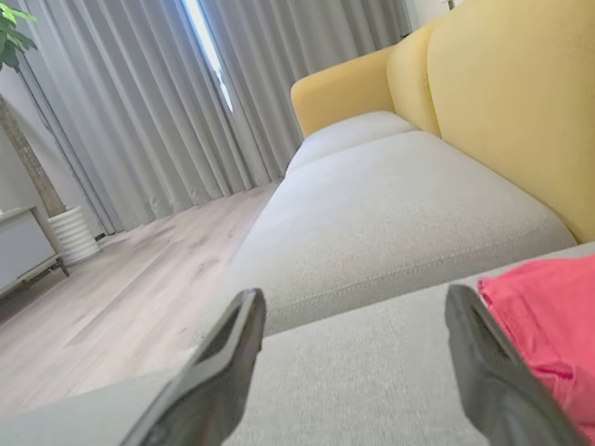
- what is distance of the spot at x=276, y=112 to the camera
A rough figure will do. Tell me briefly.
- Relative to the camera, the spot at x=276, y=112 sits at a depth of 367 cm.
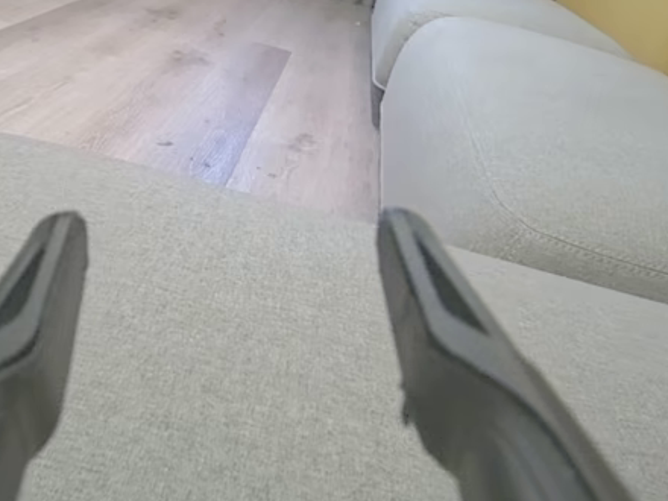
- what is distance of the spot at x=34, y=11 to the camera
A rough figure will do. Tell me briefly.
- Relative to the camera, the spot at x=34, y=11 sits at a depth of 199 cm.
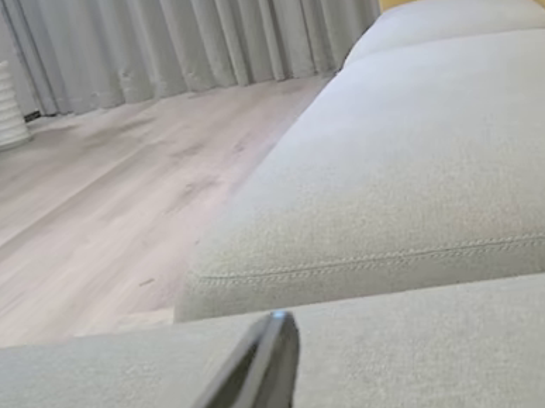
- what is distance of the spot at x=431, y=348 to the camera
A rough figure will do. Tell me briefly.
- Relative to the camera, the spot at x=431, y=348 sits at a depth of 34 cm.
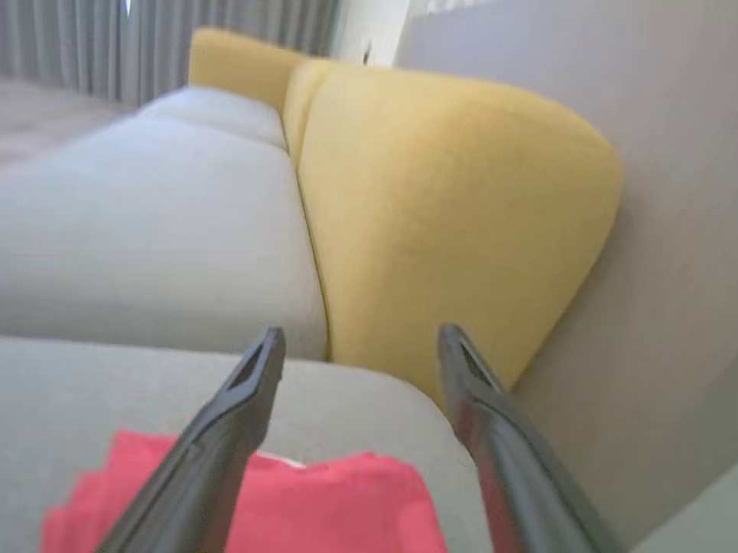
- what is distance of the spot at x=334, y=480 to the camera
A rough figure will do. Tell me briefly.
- Relative to the camera, the spot at x=334, y=480 sits at a depth of 21 cm.
